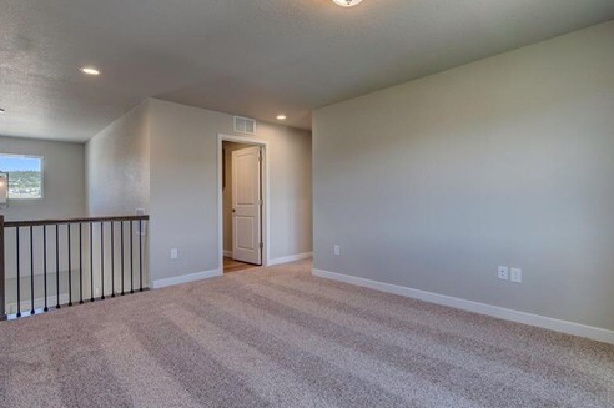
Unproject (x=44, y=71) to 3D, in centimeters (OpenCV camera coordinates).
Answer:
(-258, -130, 313)

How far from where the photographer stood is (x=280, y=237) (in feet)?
18.0

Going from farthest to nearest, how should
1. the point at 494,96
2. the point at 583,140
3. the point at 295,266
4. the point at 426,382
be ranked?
the point at 295,266
the point at 494,96
the point at 583,140
the point at 426,382

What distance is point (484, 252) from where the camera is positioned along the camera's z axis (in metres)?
3.00

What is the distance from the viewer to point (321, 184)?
453 cm

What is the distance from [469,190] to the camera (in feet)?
10.1

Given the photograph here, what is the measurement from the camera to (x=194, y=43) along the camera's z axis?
260cm

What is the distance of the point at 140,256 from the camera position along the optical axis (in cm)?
415

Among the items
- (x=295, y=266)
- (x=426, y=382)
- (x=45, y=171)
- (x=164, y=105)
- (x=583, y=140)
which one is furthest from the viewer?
(x=45, y=171)

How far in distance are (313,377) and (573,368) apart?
164cm

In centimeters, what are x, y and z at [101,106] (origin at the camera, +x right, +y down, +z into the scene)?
(-280, -132, 435)

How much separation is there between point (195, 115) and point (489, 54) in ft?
11.6

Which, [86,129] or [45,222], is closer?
[45,222]

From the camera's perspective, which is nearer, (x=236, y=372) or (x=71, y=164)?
(x=236, y=372)

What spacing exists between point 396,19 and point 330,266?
10.1 ft

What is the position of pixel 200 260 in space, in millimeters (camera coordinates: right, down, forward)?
(-1478, 779, 4434)

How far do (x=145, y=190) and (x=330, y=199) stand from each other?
2425 mm

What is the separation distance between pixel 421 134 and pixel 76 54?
3335mm

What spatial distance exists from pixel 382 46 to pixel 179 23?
1.61m

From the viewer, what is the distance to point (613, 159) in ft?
7.70

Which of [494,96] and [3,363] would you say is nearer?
[3,363]

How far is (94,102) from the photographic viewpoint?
4.18m

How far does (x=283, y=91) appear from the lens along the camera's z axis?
3.81 metres
